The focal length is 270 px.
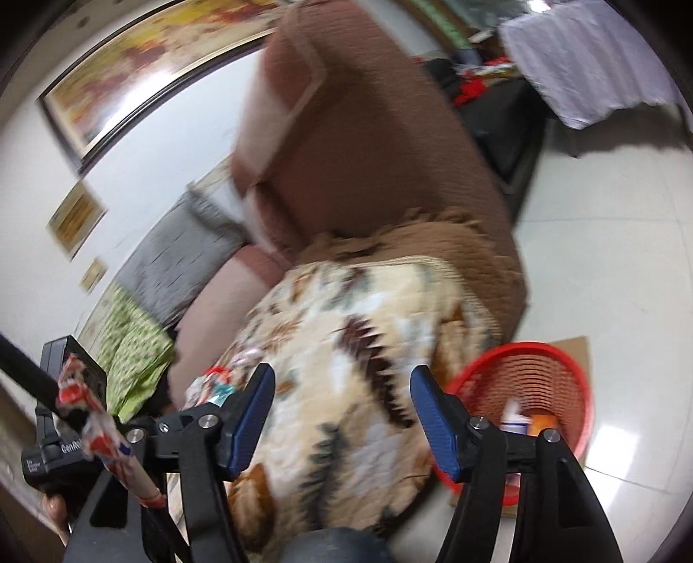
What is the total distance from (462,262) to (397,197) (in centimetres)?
20.0

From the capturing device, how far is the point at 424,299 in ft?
1.19

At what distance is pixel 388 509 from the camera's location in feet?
1.10

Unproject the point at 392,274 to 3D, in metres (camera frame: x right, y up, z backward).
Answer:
(0.081, 0.041, -0.429)

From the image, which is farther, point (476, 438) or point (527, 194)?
point (527, 194)

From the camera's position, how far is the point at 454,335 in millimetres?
365

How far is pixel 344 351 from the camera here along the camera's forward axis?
0.38 metres

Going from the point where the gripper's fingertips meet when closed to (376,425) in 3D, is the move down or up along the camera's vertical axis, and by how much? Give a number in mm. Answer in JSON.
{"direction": "down", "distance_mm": 134}

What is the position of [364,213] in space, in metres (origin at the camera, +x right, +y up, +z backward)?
(0.055, 0.209, -0.623)

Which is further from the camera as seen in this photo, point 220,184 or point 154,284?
point 220,184

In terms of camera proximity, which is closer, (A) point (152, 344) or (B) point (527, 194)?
(A) point (152, 344)

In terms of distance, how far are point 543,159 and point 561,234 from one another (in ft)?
2.41

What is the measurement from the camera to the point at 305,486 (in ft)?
0.95

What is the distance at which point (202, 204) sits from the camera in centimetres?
90.3

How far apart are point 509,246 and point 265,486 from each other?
26.06 inches

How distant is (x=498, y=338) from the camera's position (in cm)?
40.7

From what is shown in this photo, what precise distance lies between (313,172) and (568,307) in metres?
0.80

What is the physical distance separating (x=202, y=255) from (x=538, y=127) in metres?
1.94

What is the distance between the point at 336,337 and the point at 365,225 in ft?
1.16

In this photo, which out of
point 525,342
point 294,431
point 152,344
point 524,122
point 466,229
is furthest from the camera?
point 524,122

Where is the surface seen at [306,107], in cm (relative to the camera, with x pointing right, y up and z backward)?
(-6.8, 36.1, -40.2)

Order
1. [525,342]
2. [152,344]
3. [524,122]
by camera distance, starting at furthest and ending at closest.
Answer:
1. [524,122]
2. [152,344]
3. [525,342]

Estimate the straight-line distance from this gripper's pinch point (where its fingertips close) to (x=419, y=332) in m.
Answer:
0.25

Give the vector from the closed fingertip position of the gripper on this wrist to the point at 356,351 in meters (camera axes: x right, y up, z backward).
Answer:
(0.018, -0.035, -0.234)

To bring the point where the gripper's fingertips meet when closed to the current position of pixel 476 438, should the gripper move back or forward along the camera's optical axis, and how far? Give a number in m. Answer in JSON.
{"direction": "back", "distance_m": 0.059}

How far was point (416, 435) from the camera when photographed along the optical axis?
352 mm

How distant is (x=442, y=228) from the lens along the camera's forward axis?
417 mm
